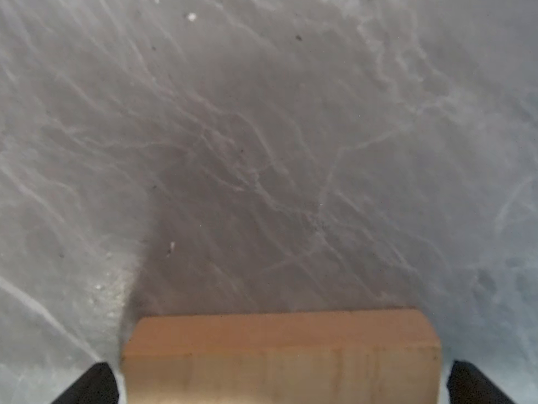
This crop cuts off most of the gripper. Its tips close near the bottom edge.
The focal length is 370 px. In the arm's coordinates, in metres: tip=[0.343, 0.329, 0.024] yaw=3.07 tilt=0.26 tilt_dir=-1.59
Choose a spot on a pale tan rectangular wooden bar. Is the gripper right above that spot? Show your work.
Pale tan rectangular wooden bar: pixel (279, 393)
Where the gripper would land: (277, 382)
Error right in the picture ≈ 0.000 m
Error up in the picture ≈ 0.003 m
Picture right, in the arm's axes = (cos(yaw), sin(yaw)) = (cos(3.07), sin(3.07)) = (-0.997, 0.072)
Picture up, in the arm's axes = (-sin(yaw), cos(yaw)) = (-0.072, -0.997)
Move = error right * picture right + error up * picture up = 0.000 * (-0.997, 0.072) + 0.003 * (-0.072, -0.997) = (0.000, -0.003) m
New position = tip + move = (0.343, 0.329) + (0.000, -0.003) = (0.343, 0.326) m
Length of the move = sqrt(0.000^2 + (-0.003)^2) = 0.003 m
Lined up (within 0.02 m)? 0.003 < 0.02, so yes
